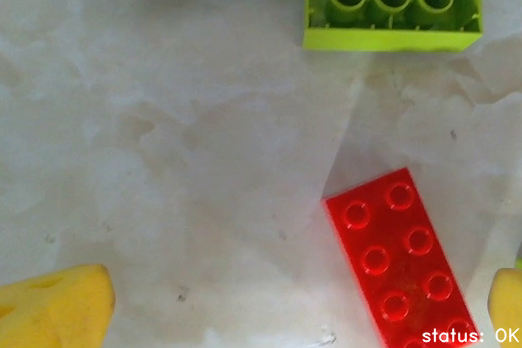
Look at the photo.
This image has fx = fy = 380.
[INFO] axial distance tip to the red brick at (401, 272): 2.6 cm
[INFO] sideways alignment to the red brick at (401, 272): Right: 3.3 cm
